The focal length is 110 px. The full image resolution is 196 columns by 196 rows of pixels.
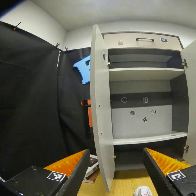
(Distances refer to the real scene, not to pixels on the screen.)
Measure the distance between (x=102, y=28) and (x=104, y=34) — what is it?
1.420m

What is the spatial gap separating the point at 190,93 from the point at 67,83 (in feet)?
3.568

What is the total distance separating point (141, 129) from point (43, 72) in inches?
41.01

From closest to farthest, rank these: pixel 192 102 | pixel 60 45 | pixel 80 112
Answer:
1. pixel 192 102
2. pixel 80 112
3. pixel 60 45

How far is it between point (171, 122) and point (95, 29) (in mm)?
842

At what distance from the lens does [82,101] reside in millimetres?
1071

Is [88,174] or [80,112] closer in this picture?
[88,174]

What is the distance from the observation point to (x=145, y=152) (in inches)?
4.81

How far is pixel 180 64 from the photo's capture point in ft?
1.539

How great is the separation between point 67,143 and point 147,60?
46.06 inches

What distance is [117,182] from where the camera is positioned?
43.6 centimetres

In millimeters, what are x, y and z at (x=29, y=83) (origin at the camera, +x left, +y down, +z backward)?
(602, -148, -774)

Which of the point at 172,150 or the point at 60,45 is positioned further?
the point at 60,45

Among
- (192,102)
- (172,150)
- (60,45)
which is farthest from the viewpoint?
(60,45)

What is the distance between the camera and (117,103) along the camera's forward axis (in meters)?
0.750

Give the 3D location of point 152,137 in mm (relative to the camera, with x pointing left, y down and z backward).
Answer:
(-293, 248, -480)

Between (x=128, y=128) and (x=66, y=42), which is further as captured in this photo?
(x=66, y=42)

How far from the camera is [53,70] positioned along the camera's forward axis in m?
1.034

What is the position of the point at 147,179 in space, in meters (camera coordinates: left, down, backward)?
(-0.266, 0.562, -0.397)

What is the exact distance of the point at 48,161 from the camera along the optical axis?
29.73 inches

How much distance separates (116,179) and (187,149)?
0.492m

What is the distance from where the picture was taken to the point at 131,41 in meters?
0.512

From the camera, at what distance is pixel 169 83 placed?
2.220 ft
